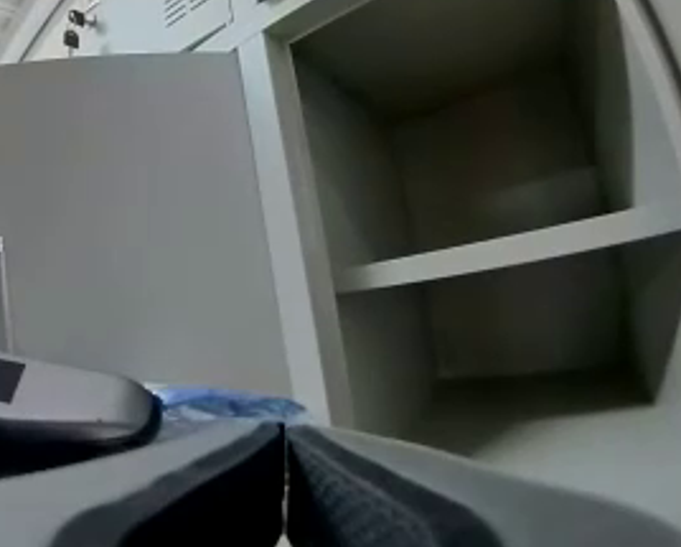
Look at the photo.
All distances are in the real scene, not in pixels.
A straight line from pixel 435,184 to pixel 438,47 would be 10.3 inches long.
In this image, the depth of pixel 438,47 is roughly 16.2 inches.
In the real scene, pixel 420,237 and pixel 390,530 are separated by 24.3 inches, point to point.
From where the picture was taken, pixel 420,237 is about 26.1 inches away.
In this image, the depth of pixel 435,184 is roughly 25.3 inches.
